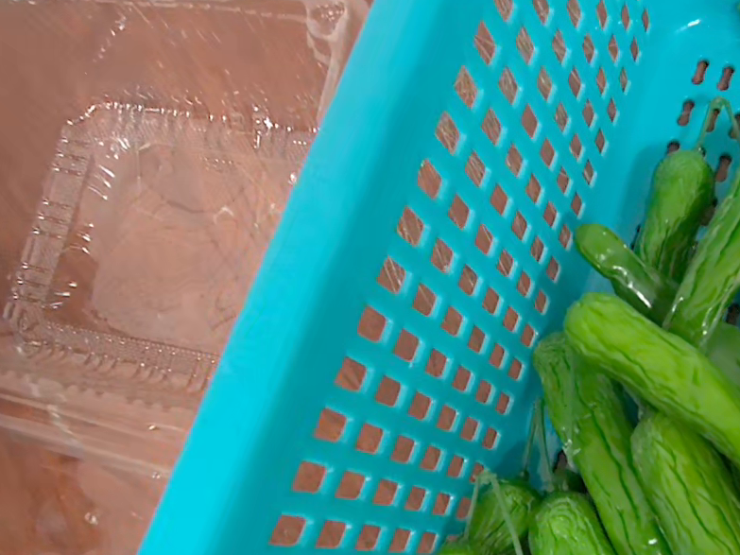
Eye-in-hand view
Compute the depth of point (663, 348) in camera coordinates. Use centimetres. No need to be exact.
13cm
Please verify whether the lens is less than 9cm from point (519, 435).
No
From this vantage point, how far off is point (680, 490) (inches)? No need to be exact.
5in
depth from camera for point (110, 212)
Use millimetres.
297mm
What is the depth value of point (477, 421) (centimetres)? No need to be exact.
17cm
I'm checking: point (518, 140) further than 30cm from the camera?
No
